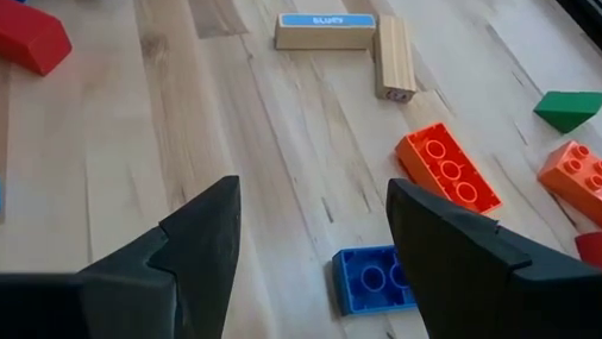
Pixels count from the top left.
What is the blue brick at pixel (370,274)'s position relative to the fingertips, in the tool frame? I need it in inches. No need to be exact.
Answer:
The move that takes the tool tip to the blue brick at pixel (370,274), in its own frame, is 1 inch to the right, 4 inches down and 3 inches forward.
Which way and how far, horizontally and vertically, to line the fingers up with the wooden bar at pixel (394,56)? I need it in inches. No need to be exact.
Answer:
Aligning the claw with the wooden bar at pixel (394,56) in the gripper frame takes 3 inches to the right and 0 inches up.
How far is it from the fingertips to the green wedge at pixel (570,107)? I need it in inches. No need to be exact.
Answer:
Distance from the fingertips to the green wedge at pixel (570,107): 11 inches.
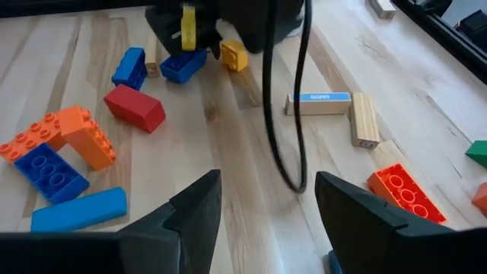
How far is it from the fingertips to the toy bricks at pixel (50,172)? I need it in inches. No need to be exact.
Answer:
Distance from the fingertips to the toy bricks at pixel (50,172): 10 inches.
